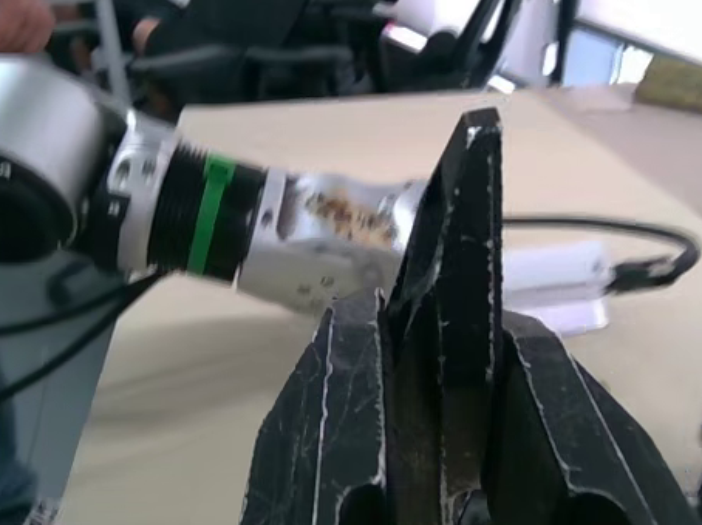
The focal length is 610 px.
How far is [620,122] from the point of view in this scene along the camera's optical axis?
0.586 m

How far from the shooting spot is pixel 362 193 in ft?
0.876

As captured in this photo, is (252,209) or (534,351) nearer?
(534,351)

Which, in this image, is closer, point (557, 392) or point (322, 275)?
point (557, 392)

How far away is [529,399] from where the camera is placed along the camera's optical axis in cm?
6.7

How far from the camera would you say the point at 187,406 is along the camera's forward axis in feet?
0.936

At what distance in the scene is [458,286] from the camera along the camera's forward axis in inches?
2.85

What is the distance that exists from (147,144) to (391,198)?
0.103 meters

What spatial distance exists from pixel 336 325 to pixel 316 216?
18.4 centimetres

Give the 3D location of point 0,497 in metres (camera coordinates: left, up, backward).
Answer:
(0.494, -0.334, -0.898)

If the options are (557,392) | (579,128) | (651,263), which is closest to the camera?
(557,392)

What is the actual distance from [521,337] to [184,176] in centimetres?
19.9

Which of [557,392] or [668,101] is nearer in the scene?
[557,392]

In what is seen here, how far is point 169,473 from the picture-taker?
25.4cm

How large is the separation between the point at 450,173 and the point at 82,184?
20.1cm

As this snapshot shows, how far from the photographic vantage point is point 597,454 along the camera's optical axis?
0.060 metres

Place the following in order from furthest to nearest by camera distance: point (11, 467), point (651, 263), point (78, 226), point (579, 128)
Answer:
point (11, 467)
point (579, 128)
point (78, 226)
point (651, 263)

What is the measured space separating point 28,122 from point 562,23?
1431 millimetres

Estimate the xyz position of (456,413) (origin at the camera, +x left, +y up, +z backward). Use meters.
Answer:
(-0.013, -0.019, -0.075)

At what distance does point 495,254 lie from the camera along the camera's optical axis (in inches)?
2.86

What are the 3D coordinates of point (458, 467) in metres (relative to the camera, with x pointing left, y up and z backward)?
(-0.014, -0.026, -0.077)

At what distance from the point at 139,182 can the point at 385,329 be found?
0.627 ft

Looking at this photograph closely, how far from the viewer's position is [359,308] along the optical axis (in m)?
0.081
